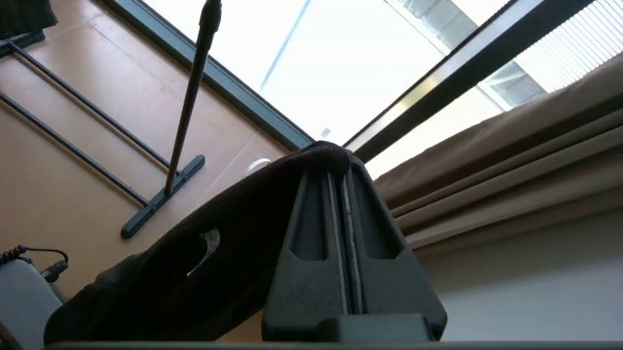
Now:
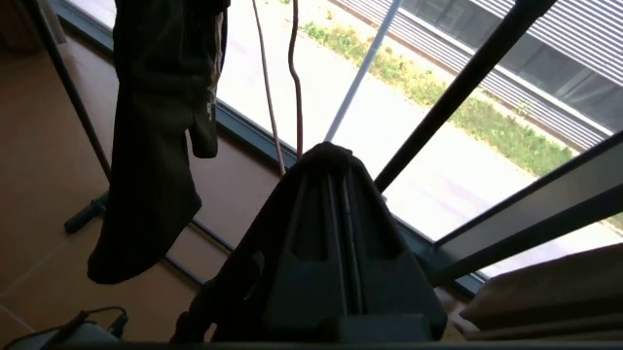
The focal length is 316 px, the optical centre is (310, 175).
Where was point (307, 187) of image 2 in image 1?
on the gripper
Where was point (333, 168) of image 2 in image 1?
on the gripper
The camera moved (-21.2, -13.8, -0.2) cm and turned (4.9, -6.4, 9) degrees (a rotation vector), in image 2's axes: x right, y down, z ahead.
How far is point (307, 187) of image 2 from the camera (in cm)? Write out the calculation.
In image 1: it moves with the camera, so can't triangulate
Estimated depth: about 10.5 cm
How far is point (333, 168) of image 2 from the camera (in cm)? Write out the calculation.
In image 1: it moves with the camera, so can't triangulate
Estimated depth: about 10.1 cm
